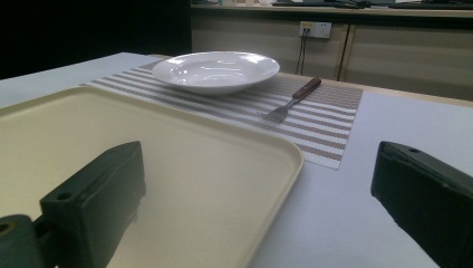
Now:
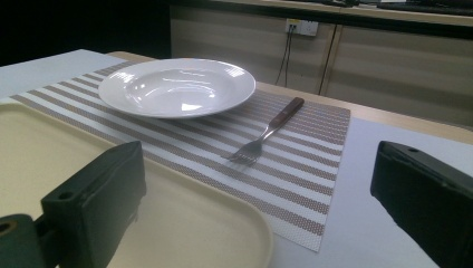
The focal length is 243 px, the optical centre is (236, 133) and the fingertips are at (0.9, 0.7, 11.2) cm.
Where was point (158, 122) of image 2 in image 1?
[200, 97]
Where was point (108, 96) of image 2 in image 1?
[161, 76]
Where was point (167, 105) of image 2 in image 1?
[207, 83]
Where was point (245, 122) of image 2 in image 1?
[272, 96]
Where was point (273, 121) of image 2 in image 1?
[296, 94]
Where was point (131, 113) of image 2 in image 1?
[179, 88]
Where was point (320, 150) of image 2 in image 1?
[336, 112]
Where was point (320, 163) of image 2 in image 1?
[337, 120]
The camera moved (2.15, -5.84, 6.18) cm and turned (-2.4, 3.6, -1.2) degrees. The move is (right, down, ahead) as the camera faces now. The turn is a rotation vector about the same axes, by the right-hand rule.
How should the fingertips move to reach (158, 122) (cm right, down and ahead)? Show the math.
In image 1: (200, 97)
Lens distortion: small
Without the rotation = (200, 97) rotated by (2.4, -3.6, 1.2) degrees = (185, 85)
Disparity in y = 85 - 122 = -37 px
Pixels from centre = 85 - 133 = -48 px
Depth = (focal length * move down - pixels from centre * move ahead) / disparity = (243 * (-5.84) - (-48) * 6.18) / (-37) = (-1419.12 - (-296.64)) / (-37) = -1122.48 / (-37) = 30.3 cm
Right of the camera = (x - centre x) * depth / focal length = (158 - 236) * 30.3 / 243 = -9.7 cm
Down from the camera = (y - centre y) * depth / focal length = (122 - 133) * 30.3 / 243 = -1.4 cm
Offset = (right, down, depth) - fingertips = (-9.7, -1.4, 30.3) - (0.9, 0.7, 11.2) = (-10.6, -2.1, 19.1) cm
Between the fingers? no
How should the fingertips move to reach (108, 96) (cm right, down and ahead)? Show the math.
In image 1: (161, 76)
Lens distortion: small
Without the rotation = (161, 76) rotated by (2.4, -3.6, 1.2) degrees = (144, 62)
Disparity in x = 144 - 108 = 36 px
Pixels from centre = 144 - 236 = -92 px
Depth = (focal length * move right - pixels from centre * move ahead) / disparity = (243 * 2.15 - (-92) * 6.18) / 36 = (522.45 - (-568.56)) / 36 = 1091.01 / 36 = 30.3 cm
Right of the camera = (x - centre x) * depth / focal length = (108 - 236) * 30.3 / 243 = -16.0 cm
Down from the camera = (y - centre y) * depth / focal length = (96 - 133) * 30.3 / 243 = -4.6 cm
Offset = (right, down, depth) - fingertips = (-16.0, -4.6, 30.3) - (0.9, 0.7, 11.2) = (-16.9, -5.3, 19.1) cm
Between the fingers? no
